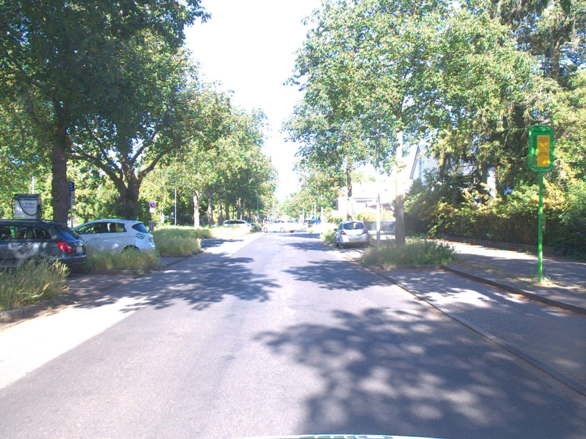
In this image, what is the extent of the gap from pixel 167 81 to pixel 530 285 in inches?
594

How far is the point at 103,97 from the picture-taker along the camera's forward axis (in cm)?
1556

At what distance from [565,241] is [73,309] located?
16.6 metres

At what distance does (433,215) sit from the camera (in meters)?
38.0

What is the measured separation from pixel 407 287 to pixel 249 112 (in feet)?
157

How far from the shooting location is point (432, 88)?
70.2ft

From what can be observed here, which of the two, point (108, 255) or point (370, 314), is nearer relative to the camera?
point (370, 314)

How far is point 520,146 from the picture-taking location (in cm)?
3209

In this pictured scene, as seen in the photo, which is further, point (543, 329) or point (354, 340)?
point (543, 329)

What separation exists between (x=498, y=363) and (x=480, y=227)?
24618 mm

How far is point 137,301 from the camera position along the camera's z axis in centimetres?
1180

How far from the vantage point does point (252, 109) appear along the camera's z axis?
58178mm

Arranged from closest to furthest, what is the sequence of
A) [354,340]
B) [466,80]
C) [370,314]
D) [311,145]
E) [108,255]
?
[354,340] → [370,314] → [108,255] → [466,80] → [311,145]

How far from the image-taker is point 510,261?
18142 millimetres

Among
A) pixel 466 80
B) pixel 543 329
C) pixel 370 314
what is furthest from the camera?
pixel 466 80

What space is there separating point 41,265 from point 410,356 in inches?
321

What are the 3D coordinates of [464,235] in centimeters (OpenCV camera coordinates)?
(949, 86, 3240)

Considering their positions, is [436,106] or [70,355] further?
[436,106]

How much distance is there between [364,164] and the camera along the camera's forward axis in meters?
37.0

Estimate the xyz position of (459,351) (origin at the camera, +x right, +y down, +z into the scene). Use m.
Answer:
(2.03, 1.53, 7.12)

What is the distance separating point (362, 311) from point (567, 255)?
40.6 feet

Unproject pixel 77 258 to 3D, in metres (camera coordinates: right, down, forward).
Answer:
(-5.79, 0.99, 16.13)

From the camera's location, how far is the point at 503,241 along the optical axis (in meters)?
26.6
